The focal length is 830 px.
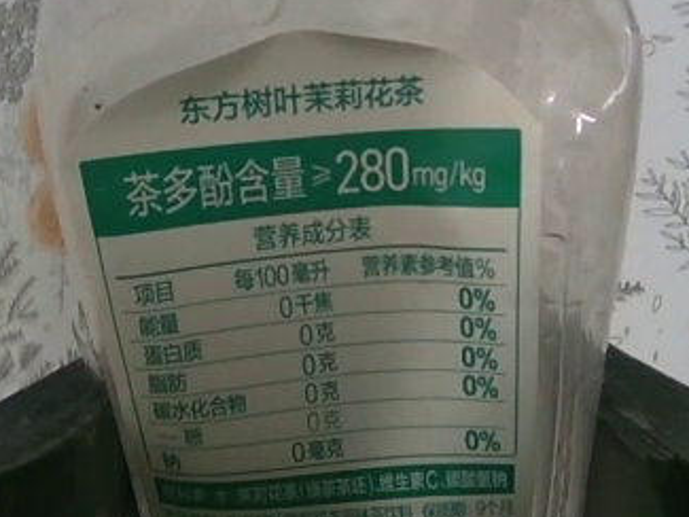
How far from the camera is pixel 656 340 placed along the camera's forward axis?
308 mm

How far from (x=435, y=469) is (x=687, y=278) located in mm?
245

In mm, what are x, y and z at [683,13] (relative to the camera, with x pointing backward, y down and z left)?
(-296, -90, -125)

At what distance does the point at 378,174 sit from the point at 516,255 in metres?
0.01

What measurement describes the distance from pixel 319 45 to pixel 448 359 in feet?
0.11

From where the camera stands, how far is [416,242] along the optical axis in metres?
0.08

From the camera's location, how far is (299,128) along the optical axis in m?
0.07

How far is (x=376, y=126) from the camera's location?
0.07 metres

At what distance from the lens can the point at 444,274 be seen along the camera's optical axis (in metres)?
0.08

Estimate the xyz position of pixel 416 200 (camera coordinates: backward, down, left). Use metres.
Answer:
(-0.077, -0.005, -0.007)

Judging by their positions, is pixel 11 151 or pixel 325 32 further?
pixel 11 151

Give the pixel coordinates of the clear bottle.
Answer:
(325, 107)

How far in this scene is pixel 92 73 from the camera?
7.3 cm

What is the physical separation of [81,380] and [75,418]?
0.01m

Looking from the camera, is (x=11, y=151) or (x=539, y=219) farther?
(x=11, y=151)

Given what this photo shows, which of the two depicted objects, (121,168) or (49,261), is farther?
(49,261)

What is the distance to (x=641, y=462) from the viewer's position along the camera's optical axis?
78mm

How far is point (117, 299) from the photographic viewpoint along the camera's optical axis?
81 mm
